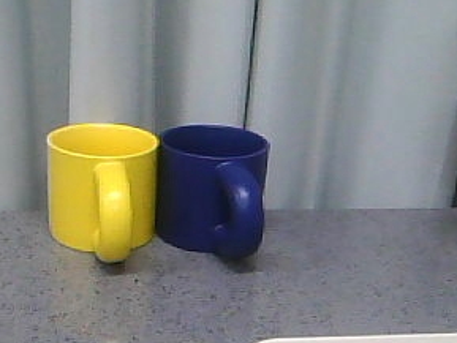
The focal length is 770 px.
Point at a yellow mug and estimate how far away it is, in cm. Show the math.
Pixel: (103, 163)
Edges: (49, 192), (154, 192)
Apparent size = 154 − 49 = 105 px
Actual size ≈ 8.2 cm
Depth = focal length × actual size / apparent size = 770 × 8.2 / 105 = 60.1 cm
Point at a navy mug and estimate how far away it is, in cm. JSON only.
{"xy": [212, 166], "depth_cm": 58.0}
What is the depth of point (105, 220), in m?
0.553
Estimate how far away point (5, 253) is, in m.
0.605
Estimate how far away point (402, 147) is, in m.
0.697
